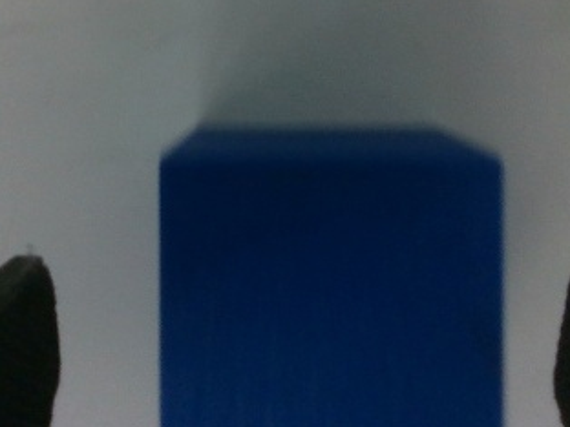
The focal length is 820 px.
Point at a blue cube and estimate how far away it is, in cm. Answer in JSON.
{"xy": [329, 280], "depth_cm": 11.3}
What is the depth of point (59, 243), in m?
0.166
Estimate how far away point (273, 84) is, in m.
0.162
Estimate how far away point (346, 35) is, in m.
0.161
